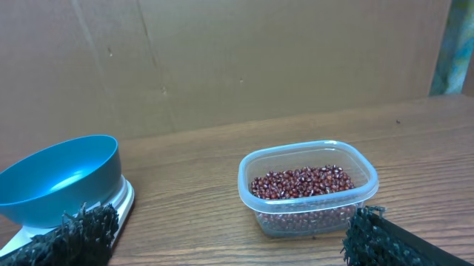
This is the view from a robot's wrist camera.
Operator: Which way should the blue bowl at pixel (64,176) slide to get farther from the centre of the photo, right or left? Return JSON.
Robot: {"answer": "left"}
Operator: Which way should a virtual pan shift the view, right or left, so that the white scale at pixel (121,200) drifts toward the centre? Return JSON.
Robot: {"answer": "left"}
